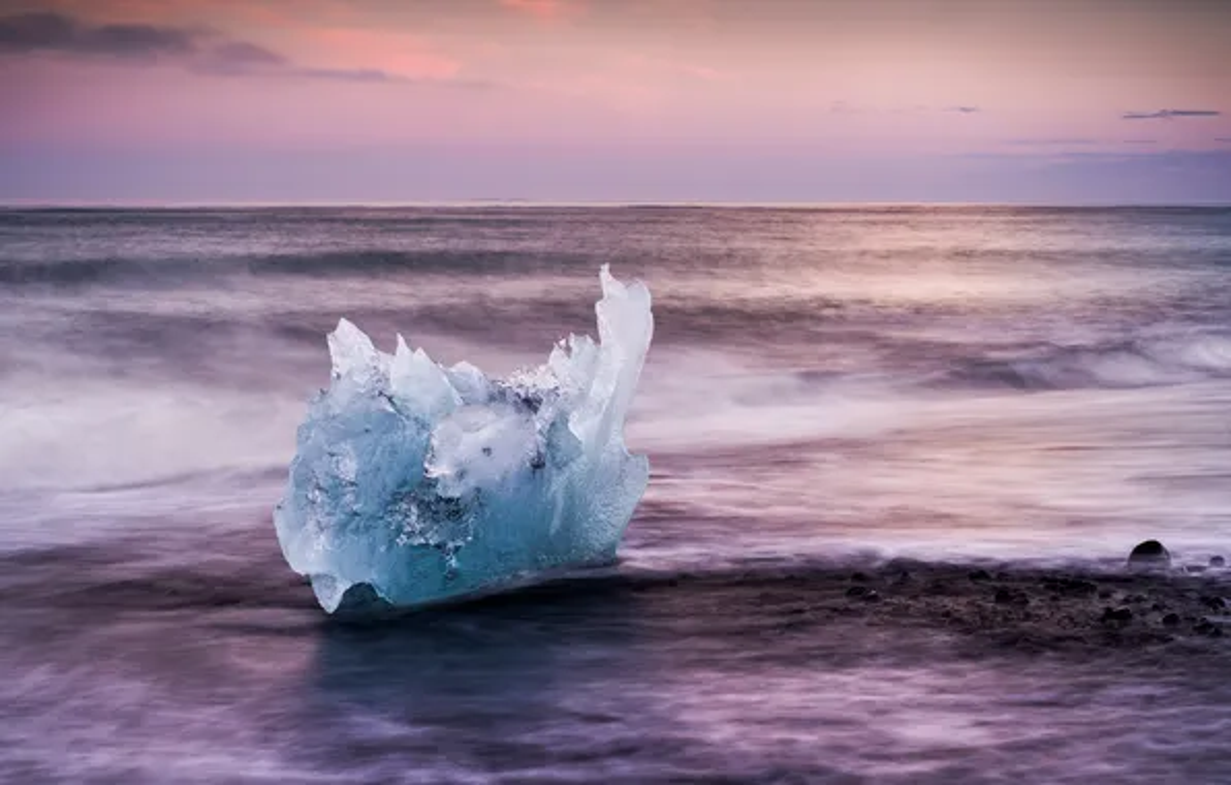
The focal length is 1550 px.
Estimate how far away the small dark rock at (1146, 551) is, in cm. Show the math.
Opposite edges: (1127, 556), (1171, 557)
Real size: about 22.1 cm
Apparent size = sqrt((1171 - 1127)^2 + (557 - 556)^2) = 44 px
Depth = focal length * real size / apparent size = 1550 * 22.1 / 44 = 778.5 cm
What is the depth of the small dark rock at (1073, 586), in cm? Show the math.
Opposite edges: (1043, 587), (1097, 587)
Real size: about 26.2 cm
Apparent size = 1097 - 1043 = 54 px
Depth = focal length * real size / apparent size = 1550 * 26.2 / 54 = 752.0 cm
